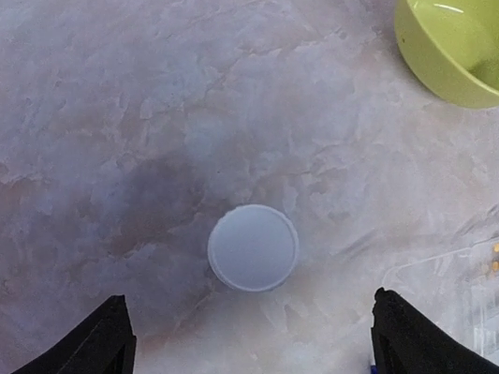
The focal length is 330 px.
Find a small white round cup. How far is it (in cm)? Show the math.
Pixel: (254, 242)
Edge pixels: (208, 248), (298, 248)
Size in pixels = 298 - 208 = 90 px
Actual size ~ 2.9 cm
Depth = focal length * actual size / size in pixels = 330 * 2.9 / 90 = 10.6 cm
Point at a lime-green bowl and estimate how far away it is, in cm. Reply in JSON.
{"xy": [468, 40], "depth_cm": 19.3}
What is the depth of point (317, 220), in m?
0.163
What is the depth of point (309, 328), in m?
0.146
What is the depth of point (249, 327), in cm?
14.5
